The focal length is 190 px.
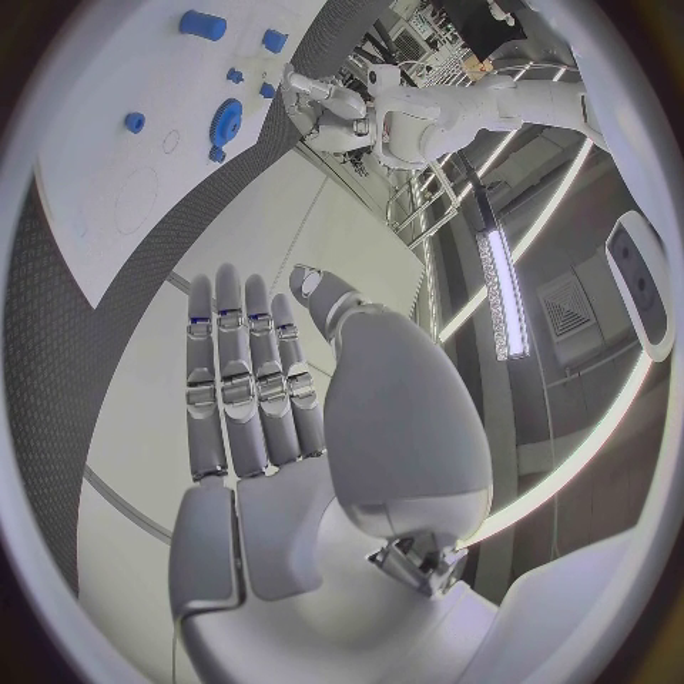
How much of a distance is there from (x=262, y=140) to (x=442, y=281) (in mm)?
2855

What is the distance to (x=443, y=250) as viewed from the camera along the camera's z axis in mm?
2637

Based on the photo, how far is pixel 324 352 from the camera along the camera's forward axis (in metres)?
1.048

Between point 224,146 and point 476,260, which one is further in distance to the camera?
point 476,260

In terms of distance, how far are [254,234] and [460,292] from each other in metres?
2.545

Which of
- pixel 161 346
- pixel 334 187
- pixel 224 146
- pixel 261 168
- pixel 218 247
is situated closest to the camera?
pixel 224 146

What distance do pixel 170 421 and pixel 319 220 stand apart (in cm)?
131.5

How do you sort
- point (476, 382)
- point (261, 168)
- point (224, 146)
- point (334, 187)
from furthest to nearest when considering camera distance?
point (476, 382) > point (334, 187) > point (261, 168) > point (224, 146)

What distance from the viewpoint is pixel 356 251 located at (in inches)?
50.71

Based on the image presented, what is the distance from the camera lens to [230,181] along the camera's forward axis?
0.343m

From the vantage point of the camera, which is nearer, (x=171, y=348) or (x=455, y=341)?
(x=171, y=348)

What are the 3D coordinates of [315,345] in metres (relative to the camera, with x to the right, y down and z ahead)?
(-0.105, 0.013, 1.039)

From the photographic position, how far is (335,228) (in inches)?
49.08

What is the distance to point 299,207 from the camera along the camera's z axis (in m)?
1.178

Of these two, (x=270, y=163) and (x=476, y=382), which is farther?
(x=476, y=382)

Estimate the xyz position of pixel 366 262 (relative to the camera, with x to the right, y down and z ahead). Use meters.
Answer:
(0.225, -0.452, 1.309)

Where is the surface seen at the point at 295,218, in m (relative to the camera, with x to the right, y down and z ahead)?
(-0.263, -0.664, 1.175)

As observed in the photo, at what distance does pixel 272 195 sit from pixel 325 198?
365 millimetres

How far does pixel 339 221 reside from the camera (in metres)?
1.248

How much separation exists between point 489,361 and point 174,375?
8.983 feet

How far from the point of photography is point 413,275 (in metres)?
1.398

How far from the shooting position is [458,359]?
220.6 cm

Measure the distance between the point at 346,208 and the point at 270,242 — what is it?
57.5cm
